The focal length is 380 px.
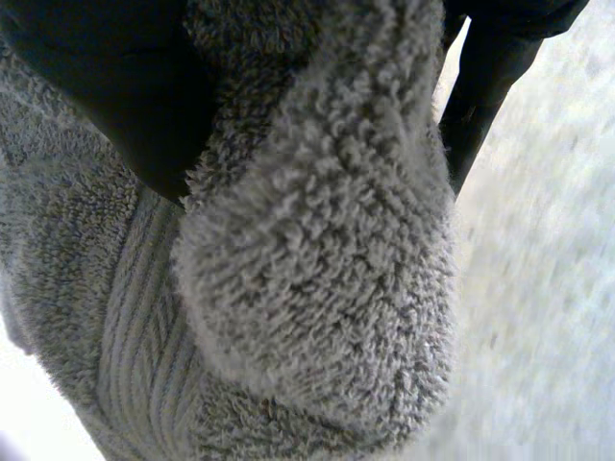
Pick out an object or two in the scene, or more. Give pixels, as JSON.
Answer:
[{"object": "grey terry towel", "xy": [317, 289]}]

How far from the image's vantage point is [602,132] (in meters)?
0.53

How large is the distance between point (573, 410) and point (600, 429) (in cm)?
3.5

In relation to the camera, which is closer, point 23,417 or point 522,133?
point 23,417

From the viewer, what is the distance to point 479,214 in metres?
0.48

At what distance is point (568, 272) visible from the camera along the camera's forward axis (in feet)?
1.56

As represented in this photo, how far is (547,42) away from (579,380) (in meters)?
0.47

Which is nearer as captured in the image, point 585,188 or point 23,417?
point 23,417

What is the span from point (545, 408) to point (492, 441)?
7.6 cm

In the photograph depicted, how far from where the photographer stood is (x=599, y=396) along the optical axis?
44.5cm

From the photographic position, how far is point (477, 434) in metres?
0.43

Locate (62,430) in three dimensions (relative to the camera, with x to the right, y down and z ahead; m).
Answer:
(-0.210, 0.177, 0.327)

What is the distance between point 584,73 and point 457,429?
0.53 meters

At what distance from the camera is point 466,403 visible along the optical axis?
43.2 cm

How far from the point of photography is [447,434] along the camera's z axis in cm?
42.3

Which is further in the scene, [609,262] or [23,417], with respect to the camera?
[609,262]

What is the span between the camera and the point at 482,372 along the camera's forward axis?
441mm

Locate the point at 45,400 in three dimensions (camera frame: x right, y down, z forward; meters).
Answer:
(-0.235, 0.157, 0.341)
